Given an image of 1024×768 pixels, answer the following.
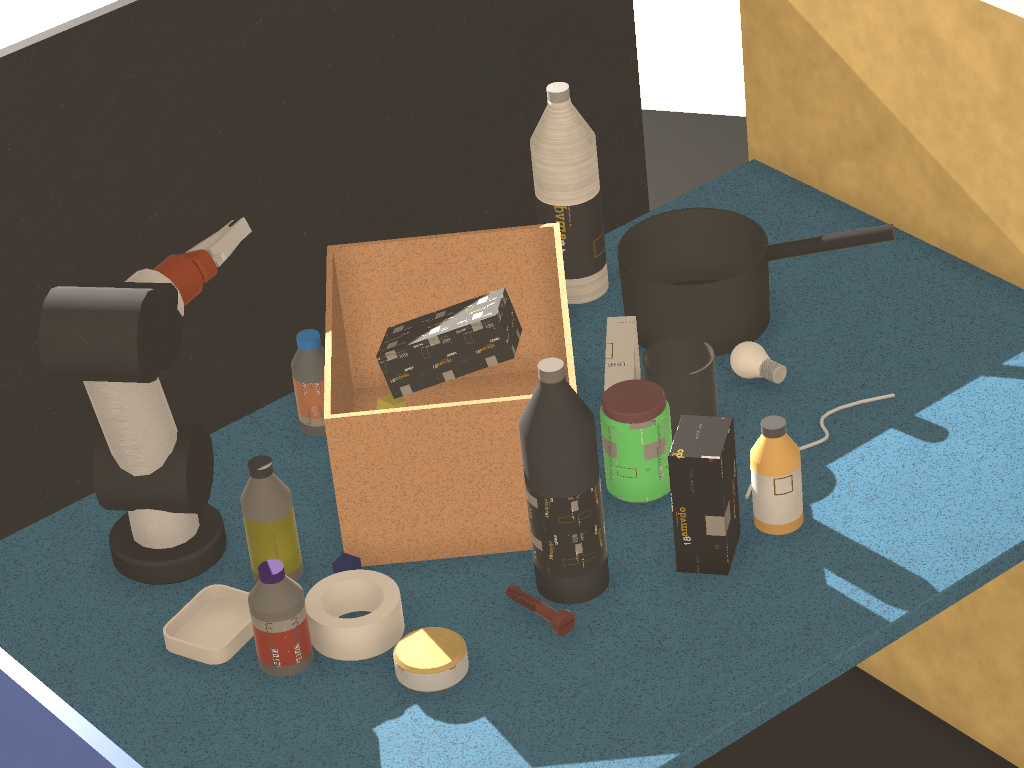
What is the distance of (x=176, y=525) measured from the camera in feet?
12.486

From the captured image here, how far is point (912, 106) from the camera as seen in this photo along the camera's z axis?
13.832 feet

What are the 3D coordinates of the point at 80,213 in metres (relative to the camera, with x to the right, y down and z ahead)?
(-0.573, -0.227, 4.158)

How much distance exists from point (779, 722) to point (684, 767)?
1349mm

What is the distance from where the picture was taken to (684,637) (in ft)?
11.923

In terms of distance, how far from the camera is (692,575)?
3.732 metres

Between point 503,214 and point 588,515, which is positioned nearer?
point 588,515

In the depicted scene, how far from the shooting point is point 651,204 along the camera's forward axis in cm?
614.6

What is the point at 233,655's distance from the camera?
3.684 metres

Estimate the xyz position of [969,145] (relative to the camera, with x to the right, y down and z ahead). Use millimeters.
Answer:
(608, -317, 4156)

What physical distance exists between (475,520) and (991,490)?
63.1cm

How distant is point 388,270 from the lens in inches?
158.94

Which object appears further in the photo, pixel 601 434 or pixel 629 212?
pixel 629 212

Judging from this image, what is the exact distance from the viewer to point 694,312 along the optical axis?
13.393 feet

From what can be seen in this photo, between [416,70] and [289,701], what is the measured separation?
117.2cm

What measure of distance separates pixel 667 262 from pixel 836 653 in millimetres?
840

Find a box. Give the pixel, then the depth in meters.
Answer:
[449, 343], 3.855 meters

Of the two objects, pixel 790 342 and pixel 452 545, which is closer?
pixel 452 545
